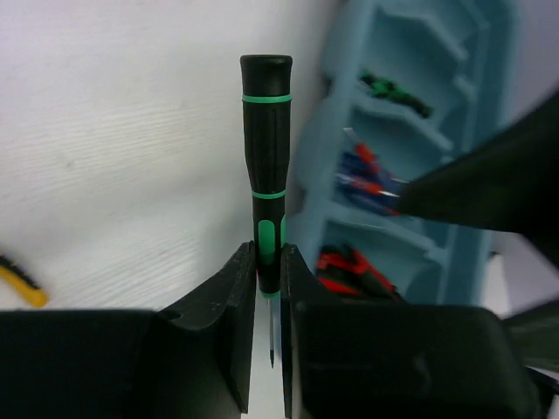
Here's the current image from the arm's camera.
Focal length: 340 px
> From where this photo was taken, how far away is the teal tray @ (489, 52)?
about 19.2 inches
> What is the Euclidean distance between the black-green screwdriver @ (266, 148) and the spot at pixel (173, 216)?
about 7.8 inches
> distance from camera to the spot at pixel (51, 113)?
about 9.4 inches
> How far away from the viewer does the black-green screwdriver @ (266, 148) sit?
about 4.4 inches
